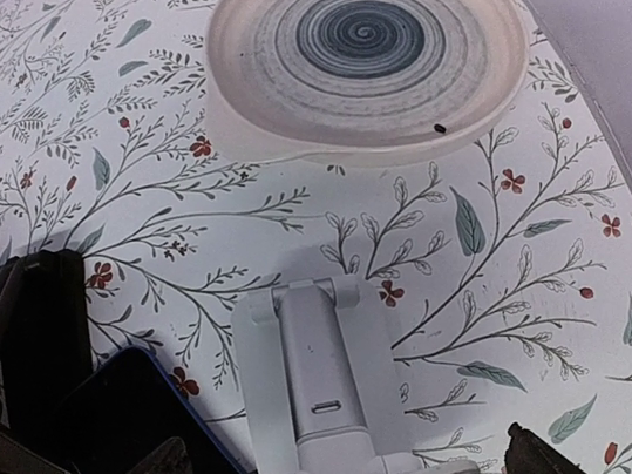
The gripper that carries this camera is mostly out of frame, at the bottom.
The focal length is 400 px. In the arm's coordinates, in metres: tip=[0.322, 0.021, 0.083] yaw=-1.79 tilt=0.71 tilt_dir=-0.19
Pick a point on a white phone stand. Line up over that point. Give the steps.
White phone stand: pixel (314, 387)
Going straight down, the gripper lands at: (349, 457)
Error right in the picture: about -0.010 m
Error up in the picture: about 0.018 m
Picture right, in the arm's axes = (cos(yaw), sin(yaw)) = (cos(-1.79), sin(-1.79)) = (-0.217, -0.976)
Picture up, in the arm's axes = (-sin(yaw), cos(yaw)) = (0.976, -0.217)
Move = error right * picture right + error up * picture up = -0.010 * (-0.217, -0.976) + 0.018 * (0.976, -0.217) = (0.020, 0.006) m
Target = tip + move = (0.322, 0.021) + (0.020, 0.006) = (0.342, 0.027) m
Length of the move = sqrt(0.020^2 + 0.006^2) = 0.021 m
Lined up already (within 0.02 m)? 0.021 >= 0.02, so no
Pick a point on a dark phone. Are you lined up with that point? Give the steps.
Dark phone: pixel (120, 421)
Going straight down, the gripper lands at: (349, 457)
Error right in the picture: about -0.110 m
Error up in the picture: about -0.005 m, ignoring height (the point only appears above the landing spot because of the viewpoint)
Picture right, in the arm's axes = (cos(yaw), sin(yaw)) = (cos(-1.79), sin(-1.79)) = (-0.217, -0.976)
Picture up, in the arm's axes = (-sin(yaw), cos(yaw)) = (0.976, -0.217)
Move = error right * picture right + error up * picture up = -0.110 * (-0.217, -0.976) + (-0.005) * (0.976, -0.217) = (0.019, 0.108) m
Target = tip + move = (0.322, 0.021) + (0.019, 0.108) = (0.341, 0.129) m
Length of the move = sqrt(0.019^2 + 0.108^2) = 0.110 m
Lined up (within 0.02 m)? 0.110 >= 0.02, so no
